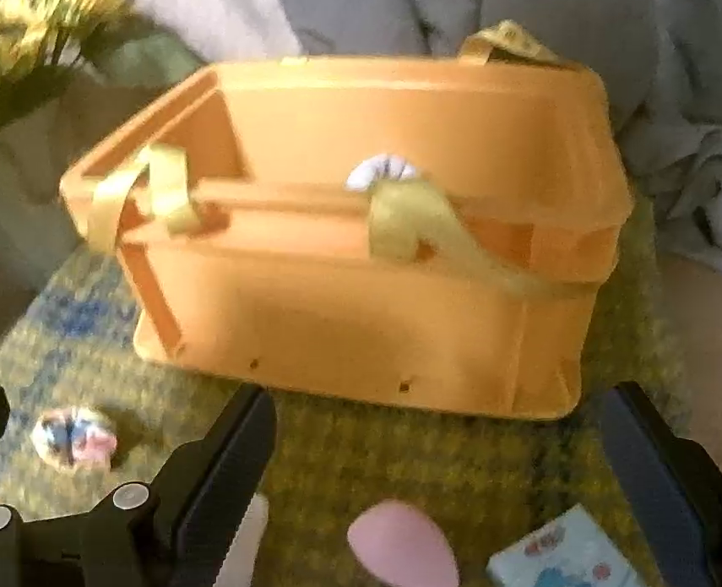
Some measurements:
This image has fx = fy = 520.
front-most of the spot at pixel (385, 215), the spot at pixel (658, 80): spot at pixel (385, 215)
depth reading for the spot at pixel (117, 45) (cm): 37.5
the spot at pixel (46, 279) depth (from camera) (cm): 41.8
the spot at pixel (334, 201) distance from lens (cm): 20.9
distance camera to the spot at pixel (409, 367) (cm): 29.0
straight-line distance the spot at pixel (385, 215) to the spot at pixel (117, 45) (cm): 33.6
measured depth of the spot at pixel (350, 470) (cm): 27.3
